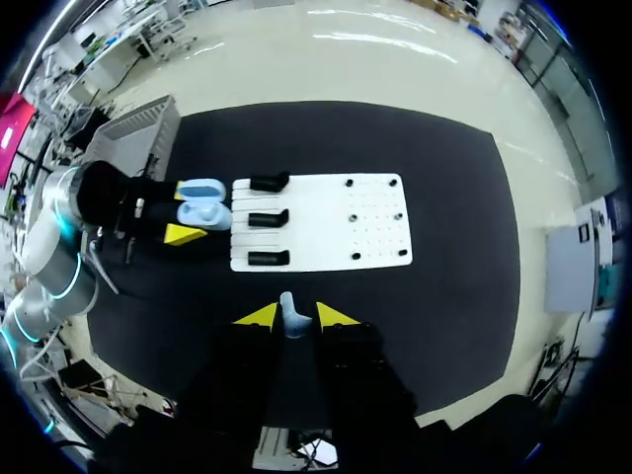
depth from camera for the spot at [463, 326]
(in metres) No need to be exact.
About 0.28 m from the camera.
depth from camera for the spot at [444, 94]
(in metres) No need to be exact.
About 0.31 m from the camera.
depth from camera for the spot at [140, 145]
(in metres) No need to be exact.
About 0.39 m from the camera.
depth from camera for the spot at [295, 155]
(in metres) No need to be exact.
About 0.36 m from the camera.
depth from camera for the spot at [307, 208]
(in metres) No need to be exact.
About 0.33 m from the camera.
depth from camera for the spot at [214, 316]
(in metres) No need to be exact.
About 0.30 m from the camera.
